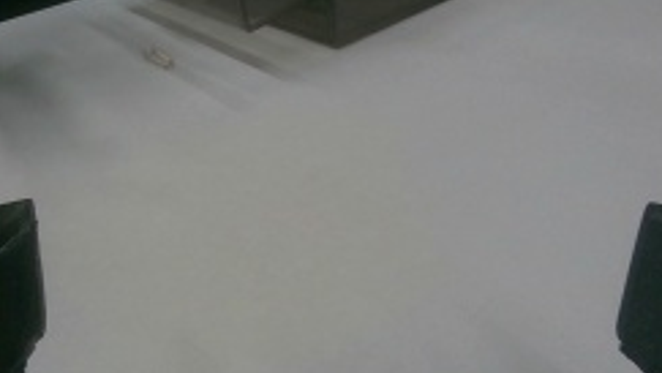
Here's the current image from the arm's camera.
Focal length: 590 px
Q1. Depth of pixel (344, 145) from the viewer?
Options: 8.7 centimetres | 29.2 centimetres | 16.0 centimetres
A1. 29.2 centimetres

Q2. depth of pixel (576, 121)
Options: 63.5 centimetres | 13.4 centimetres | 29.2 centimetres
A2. 29.2 centimetres

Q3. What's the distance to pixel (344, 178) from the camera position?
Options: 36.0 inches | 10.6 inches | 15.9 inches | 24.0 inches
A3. 10.6 inches

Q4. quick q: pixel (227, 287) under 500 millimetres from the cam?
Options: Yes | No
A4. Yes

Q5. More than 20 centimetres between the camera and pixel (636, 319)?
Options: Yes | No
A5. No

